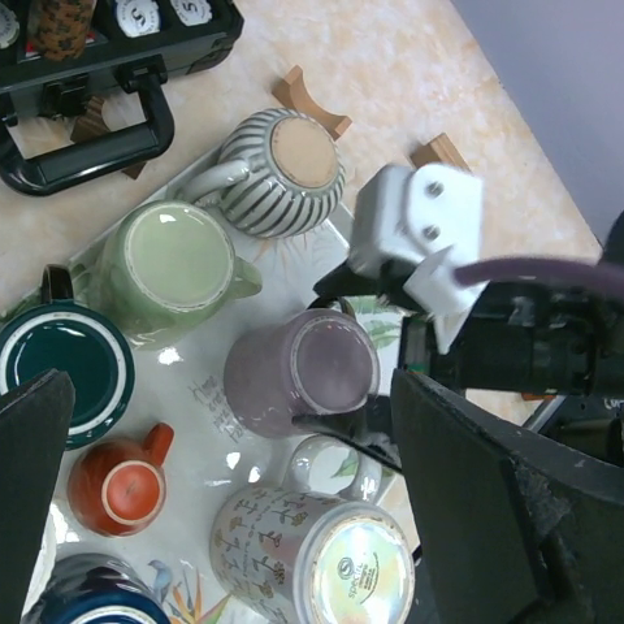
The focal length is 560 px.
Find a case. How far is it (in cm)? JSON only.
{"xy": [7, 85], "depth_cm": 36.7}
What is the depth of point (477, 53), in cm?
67.7
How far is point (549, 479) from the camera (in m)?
0.077
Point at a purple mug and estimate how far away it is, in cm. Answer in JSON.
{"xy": [302, 369], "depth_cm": 37.0}
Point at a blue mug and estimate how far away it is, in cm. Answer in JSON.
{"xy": [95, 594], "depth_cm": 30.0}
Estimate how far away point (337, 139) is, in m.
0.539
